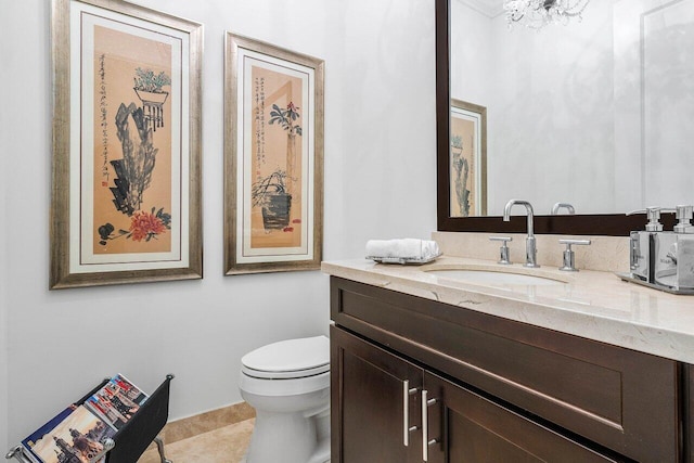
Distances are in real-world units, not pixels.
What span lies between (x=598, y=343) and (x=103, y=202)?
68.2 inches

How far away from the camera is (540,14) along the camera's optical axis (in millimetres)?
1266

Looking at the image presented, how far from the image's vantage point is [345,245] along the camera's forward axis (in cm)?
219

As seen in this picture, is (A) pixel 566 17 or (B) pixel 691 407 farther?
(A) pixel 566 17

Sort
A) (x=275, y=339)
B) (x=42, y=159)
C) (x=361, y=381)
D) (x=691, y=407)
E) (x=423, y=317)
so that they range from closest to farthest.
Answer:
(x=691, y=407) → (x=423, y=317) → (x=361, y=381) → (x=42, y=159) → (x=275, y=339)

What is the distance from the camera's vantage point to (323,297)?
2160 mm

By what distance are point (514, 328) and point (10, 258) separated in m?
1.72

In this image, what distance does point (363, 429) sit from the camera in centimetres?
108

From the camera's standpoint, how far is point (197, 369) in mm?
1782

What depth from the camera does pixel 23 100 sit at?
1.41m

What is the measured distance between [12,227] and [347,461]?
1.46 meters

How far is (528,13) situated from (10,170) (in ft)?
6.45

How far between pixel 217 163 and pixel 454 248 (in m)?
1.19

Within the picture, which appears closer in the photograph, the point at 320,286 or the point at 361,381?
the point at 361,381

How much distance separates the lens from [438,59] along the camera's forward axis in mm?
1592

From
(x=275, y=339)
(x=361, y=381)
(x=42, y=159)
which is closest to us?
(x=361, y=381)

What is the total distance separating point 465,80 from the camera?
4.95 feet

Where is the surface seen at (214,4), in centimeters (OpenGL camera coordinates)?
(-64, 109, -180)

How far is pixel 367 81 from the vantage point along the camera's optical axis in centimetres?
208

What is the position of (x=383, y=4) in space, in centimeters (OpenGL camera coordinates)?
(19, 121, -200)

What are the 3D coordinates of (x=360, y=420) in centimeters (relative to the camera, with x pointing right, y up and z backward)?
(4, -55, -109)

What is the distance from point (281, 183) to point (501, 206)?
1.12m

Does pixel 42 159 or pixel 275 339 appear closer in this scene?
pixel 42 159
